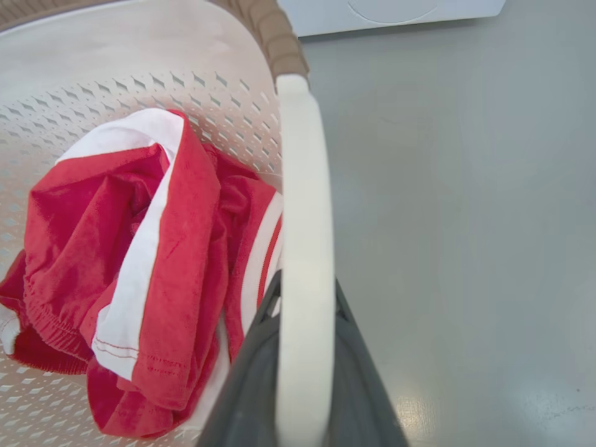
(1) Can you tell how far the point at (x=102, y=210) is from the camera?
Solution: From the viewpoint of this photo, the point at (x=102, y=210) is 16.6 cm away.
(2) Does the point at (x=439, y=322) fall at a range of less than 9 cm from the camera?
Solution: nope
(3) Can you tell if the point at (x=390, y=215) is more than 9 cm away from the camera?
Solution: yep
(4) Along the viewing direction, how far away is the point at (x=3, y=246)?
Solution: The depth of the point at (x=3, y=246) is 21.7 cm.
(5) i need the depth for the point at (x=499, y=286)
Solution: In this image, the depth of the point at (x=499, y=286) is roughly 19.5 cm.
